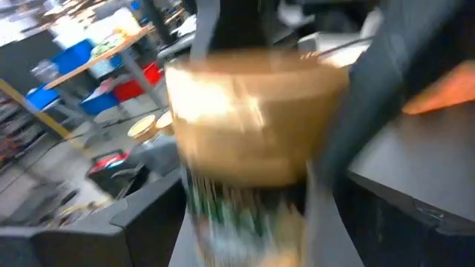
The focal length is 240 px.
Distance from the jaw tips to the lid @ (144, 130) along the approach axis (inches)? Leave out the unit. 14.1
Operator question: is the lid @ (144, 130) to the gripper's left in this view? yes
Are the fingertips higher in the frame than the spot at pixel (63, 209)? yes
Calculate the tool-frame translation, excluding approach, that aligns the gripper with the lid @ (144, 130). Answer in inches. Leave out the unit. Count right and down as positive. [-8.0, 3.9]
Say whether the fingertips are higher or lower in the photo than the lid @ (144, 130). lower
